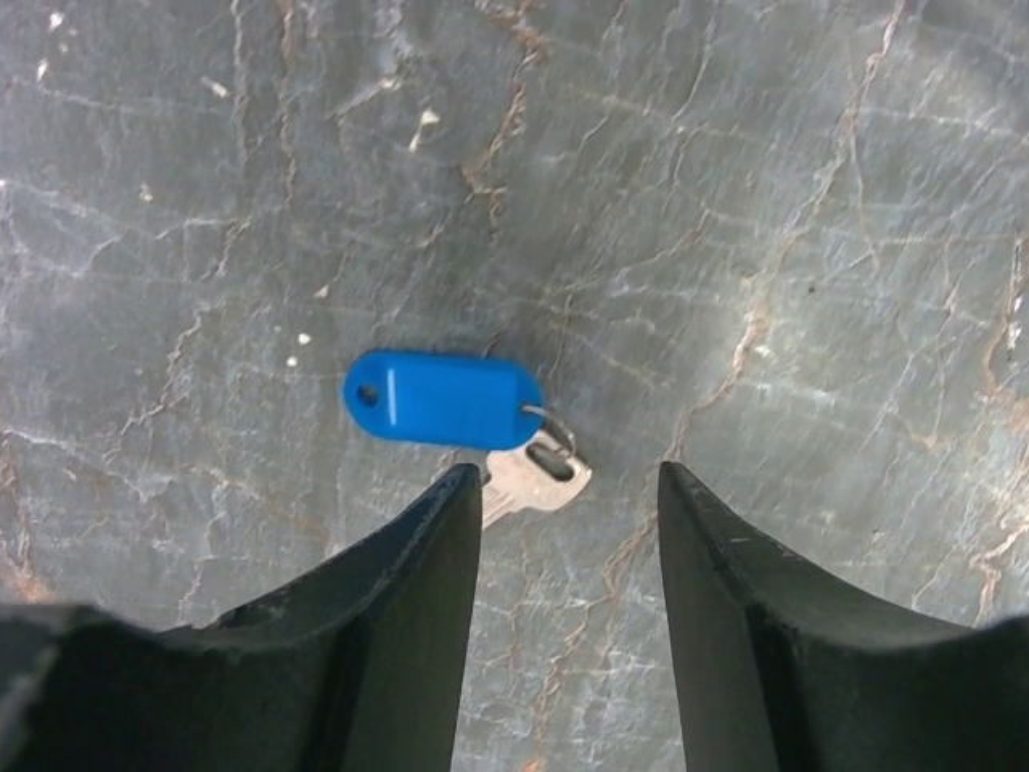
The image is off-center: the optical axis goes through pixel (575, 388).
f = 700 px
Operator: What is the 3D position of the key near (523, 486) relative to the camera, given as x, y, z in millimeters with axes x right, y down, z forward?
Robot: (-13, 25, 180)
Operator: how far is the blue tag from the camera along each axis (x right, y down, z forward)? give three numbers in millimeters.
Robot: (-35, 2, 162)
